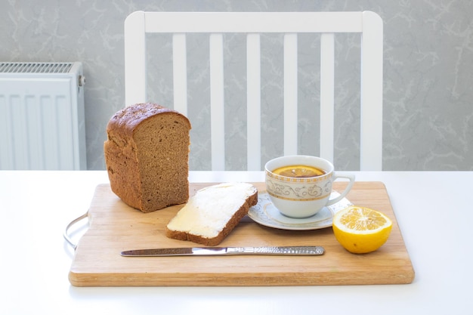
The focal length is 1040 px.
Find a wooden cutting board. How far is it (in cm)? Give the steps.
Position in the image: (229, 270)
Endpoints: (78, 248), (407, 254)
Apparent span = sqrt((407 - 78)**2 + (254 - 248)**2) = 329 px
Actual span ~ 34.5 cm
Distance from the camera = focal length * actual span / apparent span = 1040 * 34.5 / 329 = 109.1 cm
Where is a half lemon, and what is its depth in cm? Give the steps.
Position in the image: (361, 229)
Endpoints: (332, 226), (390, 233)
Apparent span = sqrt((390 - 332)**2 + (233 - 226)**2) = 58 px
Actual span ~ 6.2 cm
Distance from the camera = focal length * actual span / apparent span = 1040 * 6.2 / 58 = 111.2 cm
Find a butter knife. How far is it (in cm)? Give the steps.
Position in the image: (227, 251)
Endpoints: (120, 254), (324, 251)
Apparent span = sqrt((324 - 120)**2 + (254 - 251)**2) = 204 px
Actual span ~ 21.7 cm
Distance from the camera = focal length * actual span / apparent span = 1040 * 21.7 / 204 = 110.6 cm
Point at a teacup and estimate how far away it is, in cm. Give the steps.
Position in the image: (302, 184)
Endpoints: (266, 183), (351, 186)
Apparent span = sqrt((351 - 266)**2 + (186 - 183)**2) = 85 px
Actual span ~ 9.7 cm
Distance from the camera = focal length * actual span / apparent span = 1040 * 9.7 / 85 = 118.7 cm
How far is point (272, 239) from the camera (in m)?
1.152
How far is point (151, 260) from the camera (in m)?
1.093
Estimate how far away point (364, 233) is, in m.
1.091
